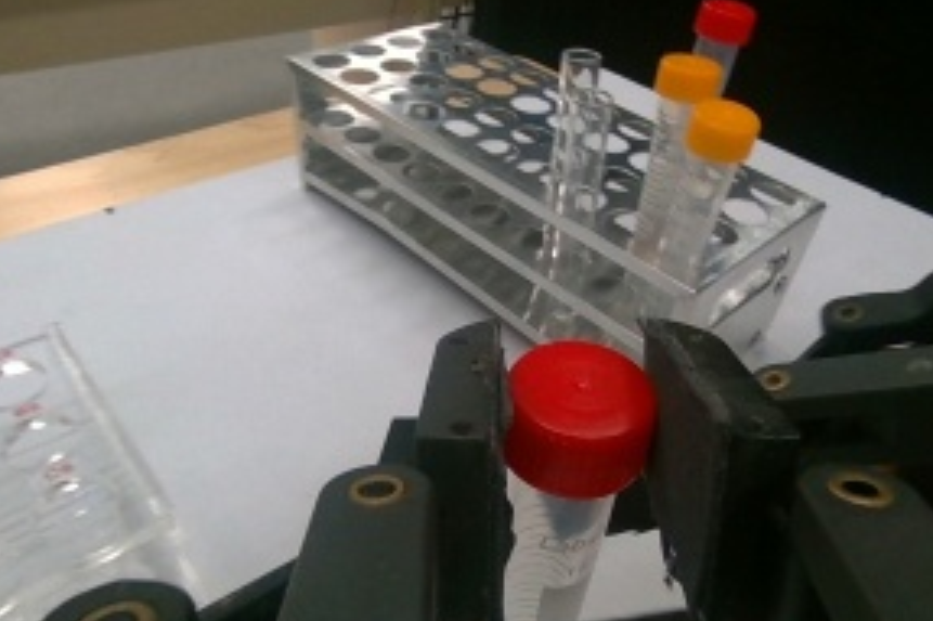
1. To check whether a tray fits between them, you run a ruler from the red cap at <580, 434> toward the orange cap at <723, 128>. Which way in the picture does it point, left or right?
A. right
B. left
A
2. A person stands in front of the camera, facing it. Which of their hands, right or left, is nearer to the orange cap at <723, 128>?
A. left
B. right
A
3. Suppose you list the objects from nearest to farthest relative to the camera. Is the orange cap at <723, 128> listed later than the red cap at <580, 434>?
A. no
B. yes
B
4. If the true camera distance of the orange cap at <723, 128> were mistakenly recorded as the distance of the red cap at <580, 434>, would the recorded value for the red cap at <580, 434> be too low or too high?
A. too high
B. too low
A
